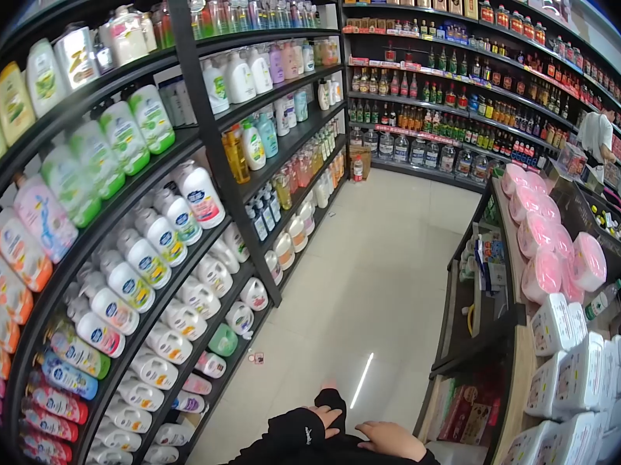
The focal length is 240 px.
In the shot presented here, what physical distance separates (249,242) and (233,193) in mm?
276

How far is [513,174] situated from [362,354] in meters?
1.204

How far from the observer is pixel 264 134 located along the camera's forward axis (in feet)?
3.389

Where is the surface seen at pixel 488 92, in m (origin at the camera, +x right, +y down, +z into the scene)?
(1.508, -1.206, 1.335)

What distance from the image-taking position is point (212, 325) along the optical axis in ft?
3.034

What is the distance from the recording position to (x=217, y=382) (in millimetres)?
1011

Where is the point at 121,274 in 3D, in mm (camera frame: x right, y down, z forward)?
(-528, 114, 506)

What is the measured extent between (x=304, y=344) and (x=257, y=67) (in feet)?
4.726

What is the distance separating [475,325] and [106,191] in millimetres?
1310

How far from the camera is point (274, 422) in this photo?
0.321 m

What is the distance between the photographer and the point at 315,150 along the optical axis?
1.492 metres

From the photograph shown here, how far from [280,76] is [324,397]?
1.640 meters

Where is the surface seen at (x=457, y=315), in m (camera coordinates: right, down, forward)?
(0.831, 0.468, 1.109)

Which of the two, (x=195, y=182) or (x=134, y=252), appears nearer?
(x=134, y=252)

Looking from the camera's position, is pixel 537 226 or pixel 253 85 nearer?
pixel 537 226

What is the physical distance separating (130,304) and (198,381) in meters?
0.649

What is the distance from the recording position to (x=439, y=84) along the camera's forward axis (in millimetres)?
1586

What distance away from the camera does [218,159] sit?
75.0cm

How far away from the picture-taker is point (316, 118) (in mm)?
1505

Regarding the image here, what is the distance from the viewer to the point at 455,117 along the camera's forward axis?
5.432ft

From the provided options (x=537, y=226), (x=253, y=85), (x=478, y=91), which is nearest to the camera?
(x=537, y=226)

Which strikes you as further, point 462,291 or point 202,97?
point 462,291

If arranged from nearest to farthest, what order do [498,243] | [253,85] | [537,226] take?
[537,226] → [253,85] → [498,243]
